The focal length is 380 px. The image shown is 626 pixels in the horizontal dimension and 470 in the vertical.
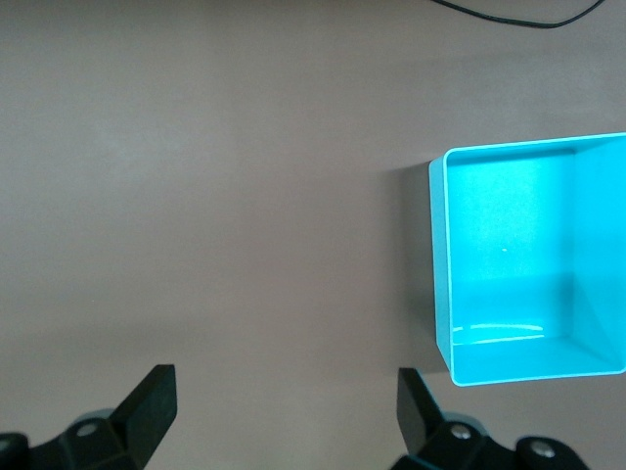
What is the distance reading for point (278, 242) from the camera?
588mm

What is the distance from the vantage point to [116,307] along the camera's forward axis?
0.608 metres

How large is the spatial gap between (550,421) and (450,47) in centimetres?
62.7

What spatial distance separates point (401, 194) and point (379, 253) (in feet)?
0.316

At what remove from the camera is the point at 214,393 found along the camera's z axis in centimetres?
63.1

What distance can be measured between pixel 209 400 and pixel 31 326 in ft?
1.035

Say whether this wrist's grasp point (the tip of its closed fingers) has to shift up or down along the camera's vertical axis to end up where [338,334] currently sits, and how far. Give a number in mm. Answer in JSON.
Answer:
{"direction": "down", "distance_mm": 99}

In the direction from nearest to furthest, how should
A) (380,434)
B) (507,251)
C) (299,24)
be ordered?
1. (299,24)
2. (507,251)
3. (380,434)

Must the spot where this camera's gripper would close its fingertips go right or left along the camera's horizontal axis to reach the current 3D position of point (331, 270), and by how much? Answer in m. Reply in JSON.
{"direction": "right", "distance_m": 0.035}

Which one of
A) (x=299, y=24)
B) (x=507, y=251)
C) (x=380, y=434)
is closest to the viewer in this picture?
(x=299, y=24)

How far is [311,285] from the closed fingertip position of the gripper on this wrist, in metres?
0.436

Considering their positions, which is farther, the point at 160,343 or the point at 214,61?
the point at 160,343

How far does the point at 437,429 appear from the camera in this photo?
0.354 feet

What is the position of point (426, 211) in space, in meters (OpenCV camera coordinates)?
(0.171, -0.037, 0.579)

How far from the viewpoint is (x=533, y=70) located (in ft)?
1.783

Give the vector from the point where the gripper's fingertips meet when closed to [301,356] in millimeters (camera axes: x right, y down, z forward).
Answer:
(-12, 137, 456)

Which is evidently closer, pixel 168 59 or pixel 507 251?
pixel 168 59

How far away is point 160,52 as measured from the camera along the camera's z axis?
54.3cm

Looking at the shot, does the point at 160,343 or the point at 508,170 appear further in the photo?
the point at 160,343

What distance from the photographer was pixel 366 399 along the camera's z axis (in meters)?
0.631

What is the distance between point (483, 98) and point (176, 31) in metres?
0.455

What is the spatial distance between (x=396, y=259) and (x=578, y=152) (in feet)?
1.018

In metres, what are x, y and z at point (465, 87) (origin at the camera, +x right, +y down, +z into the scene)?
(0.218, -0.217, 0.548)

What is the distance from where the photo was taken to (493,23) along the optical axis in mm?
534

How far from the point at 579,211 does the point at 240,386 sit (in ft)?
1.980

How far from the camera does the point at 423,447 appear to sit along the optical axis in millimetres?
101

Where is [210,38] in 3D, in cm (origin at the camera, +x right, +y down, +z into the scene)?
(-15.0, -28.4, 54.0)
